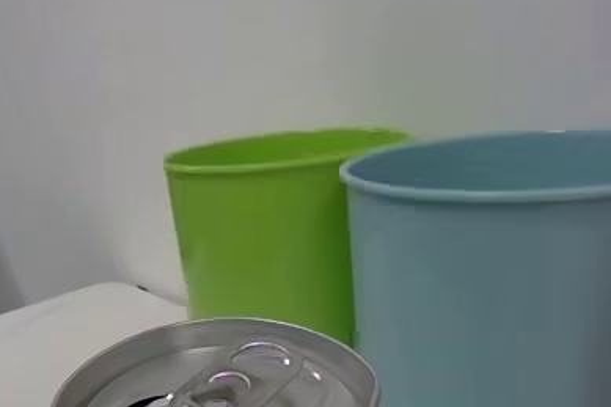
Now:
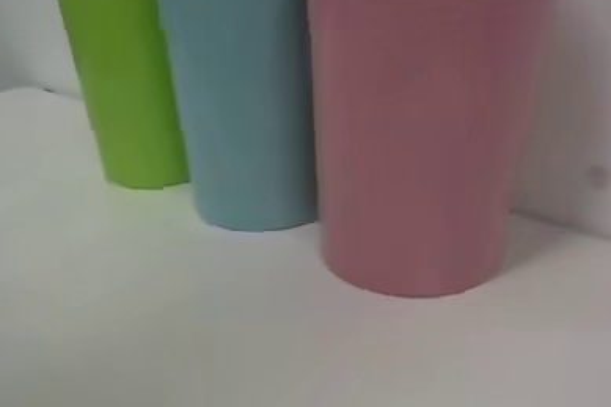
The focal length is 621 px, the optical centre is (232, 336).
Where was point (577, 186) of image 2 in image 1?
out of view
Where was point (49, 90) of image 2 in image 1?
[144, 290]
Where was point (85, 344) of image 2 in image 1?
out of view
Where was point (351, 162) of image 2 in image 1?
out of view
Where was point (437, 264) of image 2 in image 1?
out of view
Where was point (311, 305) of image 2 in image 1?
out of view
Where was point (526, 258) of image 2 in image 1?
out of view
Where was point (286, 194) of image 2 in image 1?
out of view
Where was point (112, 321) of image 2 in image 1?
out of view
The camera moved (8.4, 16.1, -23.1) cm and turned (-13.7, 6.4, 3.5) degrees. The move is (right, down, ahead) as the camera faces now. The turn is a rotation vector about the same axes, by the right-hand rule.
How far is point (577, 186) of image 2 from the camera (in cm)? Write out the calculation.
In image 1: out of view, so can't triangulate
Depth ≈ 50.1 cm
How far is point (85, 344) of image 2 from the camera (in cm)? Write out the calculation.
In image 1: out of view, so can't triangulate
Depth ≈ 46.7 cm
